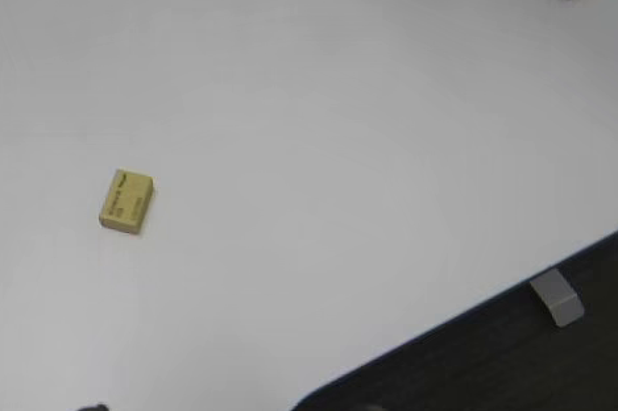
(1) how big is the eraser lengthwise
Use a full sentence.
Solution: The true length of the eraser, not its pixel size, is 35 millimeters.
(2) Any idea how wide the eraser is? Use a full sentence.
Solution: In reality, the eraser is 23 millimeters wide.
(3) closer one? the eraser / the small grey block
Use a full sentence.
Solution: Comparing the eraser with the small grey block, the nearer to the camera is the eraser.
